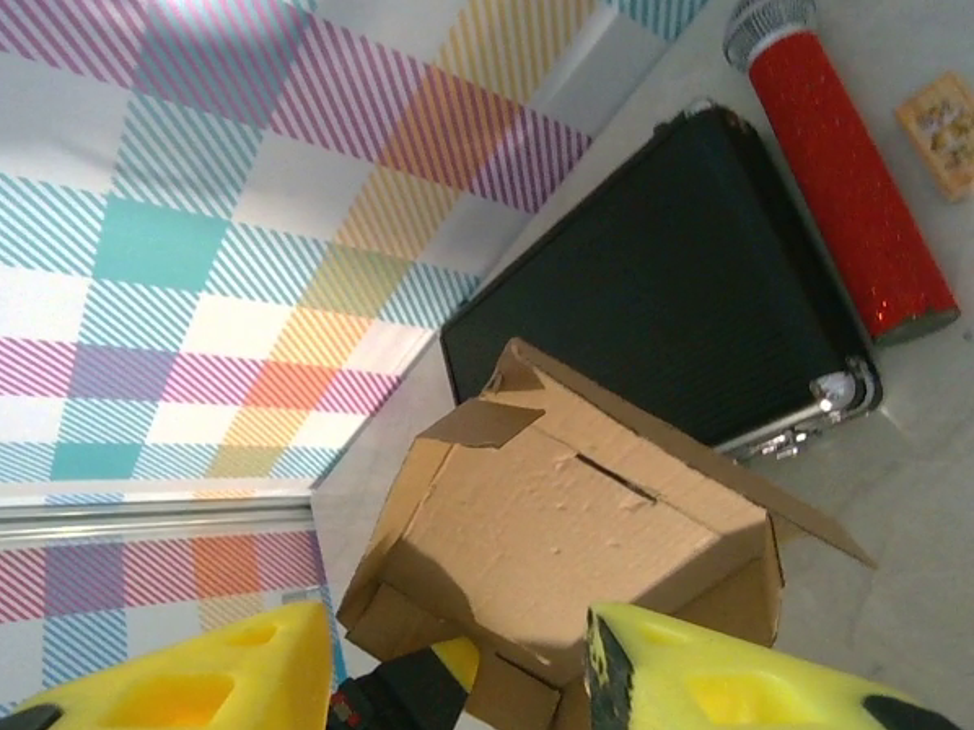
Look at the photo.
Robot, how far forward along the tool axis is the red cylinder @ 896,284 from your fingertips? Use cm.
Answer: 24.1 centimetres.
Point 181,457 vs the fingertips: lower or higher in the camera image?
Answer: Higher.
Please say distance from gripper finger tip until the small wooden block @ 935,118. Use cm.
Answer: 38.5 centimetres.
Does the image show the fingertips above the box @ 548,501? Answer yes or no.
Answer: No.
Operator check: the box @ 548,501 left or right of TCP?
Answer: Right.
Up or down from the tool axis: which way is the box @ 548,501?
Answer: Down.
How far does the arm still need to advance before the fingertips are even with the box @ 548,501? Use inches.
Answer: 7.2 inches.
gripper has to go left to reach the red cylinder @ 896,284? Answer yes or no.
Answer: No.
